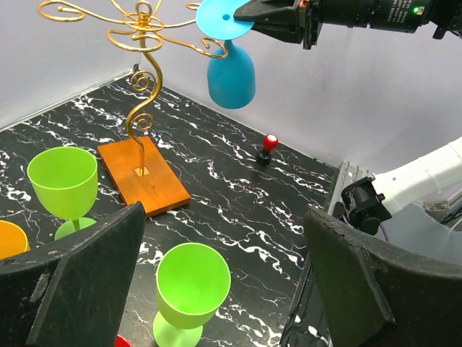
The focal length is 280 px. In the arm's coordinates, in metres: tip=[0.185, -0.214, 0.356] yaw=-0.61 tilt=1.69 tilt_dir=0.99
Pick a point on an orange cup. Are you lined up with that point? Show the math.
Orange cup: at (13, 238)
Going straight down, the gripper lands: below the image
Gap right in the image ≈ -0.194 m
Gap up in the image ≈ 0.084 m
Image right, in the arm's axes = (cos(yaw), sin(yaw)) = (cos(-0.61), sin(-0.61)) = (0.820, -0.573)
Image up, in the arm's axes = (-sin(yaw), cos(yaw)) = (0.573, 0.820)
Move = gap right × image right + gap up × image up = -0.194 × (0.820, -0.573) + 0.084 × (0.573, 0.820) = (-0.111, 0.180) m
Target = tip + move = (0.185, -0.214) + (-0.111, 0.180) = (0.074, -0.034) m
Length of the move = √((-0.111)² + 0.180²) = 0.211 m
Lined up (within 0.02 m)? 0.211 ≥ 0.02, so no
